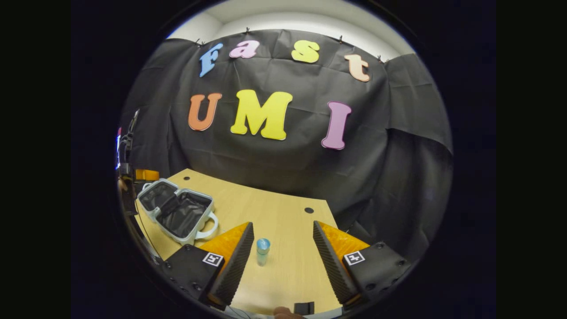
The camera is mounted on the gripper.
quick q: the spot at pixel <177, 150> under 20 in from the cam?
no

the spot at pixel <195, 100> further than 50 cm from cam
yes

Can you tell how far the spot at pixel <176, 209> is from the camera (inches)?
About 17.6 in from the camera.

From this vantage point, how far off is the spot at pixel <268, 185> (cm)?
85.7 cm from the camera.

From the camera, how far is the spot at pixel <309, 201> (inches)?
That's 31.3 in.

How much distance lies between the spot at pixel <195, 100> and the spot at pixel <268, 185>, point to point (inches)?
Estimated: 34.3 in.

